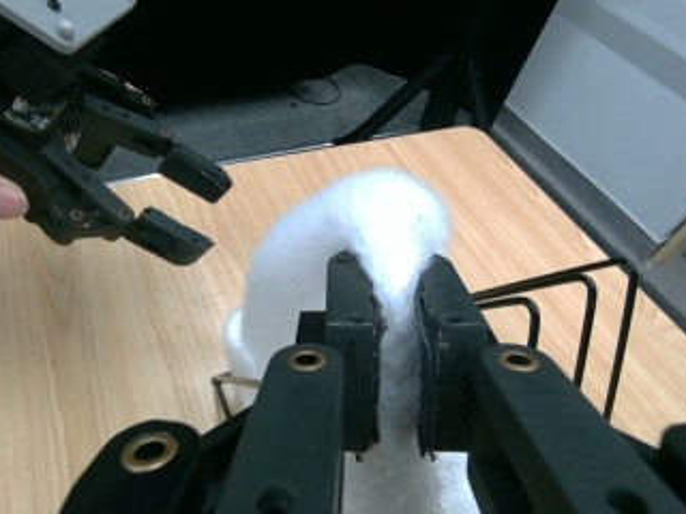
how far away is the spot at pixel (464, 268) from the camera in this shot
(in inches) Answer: Approximately 16.4in
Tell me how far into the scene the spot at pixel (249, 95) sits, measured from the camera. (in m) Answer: Approximately 1.644m
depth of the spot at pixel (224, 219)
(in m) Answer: Approximately 0.414m
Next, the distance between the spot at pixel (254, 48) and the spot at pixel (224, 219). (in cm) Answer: Approximately 121.7cm
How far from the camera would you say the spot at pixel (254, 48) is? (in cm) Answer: Approximately 144.8cm
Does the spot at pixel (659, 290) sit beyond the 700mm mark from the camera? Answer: Yes
